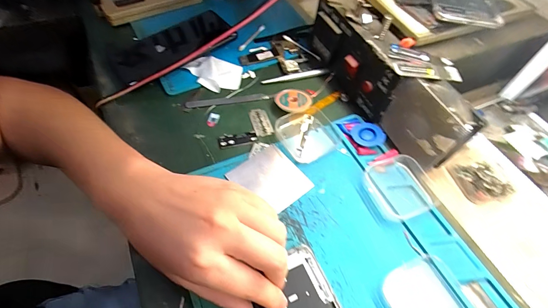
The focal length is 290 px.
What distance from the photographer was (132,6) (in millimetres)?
427

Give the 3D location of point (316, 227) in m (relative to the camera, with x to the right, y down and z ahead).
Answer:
(0.041, 0.072, 0.282)

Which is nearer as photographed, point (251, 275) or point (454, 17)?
point (251, 275)

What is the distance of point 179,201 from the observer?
0.204m

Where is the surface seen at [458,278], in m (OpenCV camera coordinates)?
(0.167, 0.113, 0.262)

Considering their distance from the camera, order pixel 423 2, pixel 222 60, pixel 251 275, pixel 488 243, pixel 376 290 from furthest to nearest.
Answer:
1. pixel 222 60
2. pixel 423 2
3. pixel 488 243
4. pixel 376 290
5. pixel 251 275

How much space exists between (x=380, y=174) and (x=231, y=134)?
171 millimetres

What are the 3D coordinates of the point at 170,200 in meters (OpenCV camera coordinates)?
(-0.073, 0.033, 0.205)

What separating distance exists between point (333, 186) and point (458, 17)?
21.9cm

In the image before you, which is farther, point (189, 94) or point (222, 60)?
point (222, 60)

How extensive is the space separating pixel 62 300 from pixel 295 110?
0.439 meters

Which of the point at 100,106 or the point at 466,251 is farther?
the point at 100,106

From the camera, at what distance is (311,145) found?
0.334m

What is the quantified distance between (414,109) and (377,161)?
66mm

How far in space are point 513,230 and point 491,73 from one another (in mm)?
223

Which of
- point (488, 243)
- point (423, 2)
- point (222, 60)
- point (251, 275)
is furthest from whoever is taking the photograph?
point (222, 60)

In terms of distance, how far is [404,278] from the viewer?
0.256 meters

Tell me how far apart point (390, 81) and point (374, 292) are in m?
0.205

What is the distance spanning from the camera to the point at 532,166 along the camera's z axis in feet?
1.124

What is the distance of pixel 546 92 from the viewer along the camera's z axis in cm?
40.2

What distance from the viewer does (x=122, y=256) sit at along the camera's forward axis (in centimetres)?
100.6

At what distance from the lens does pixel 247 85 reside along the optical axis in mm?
382

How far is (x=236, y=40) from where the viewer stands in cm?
41.6
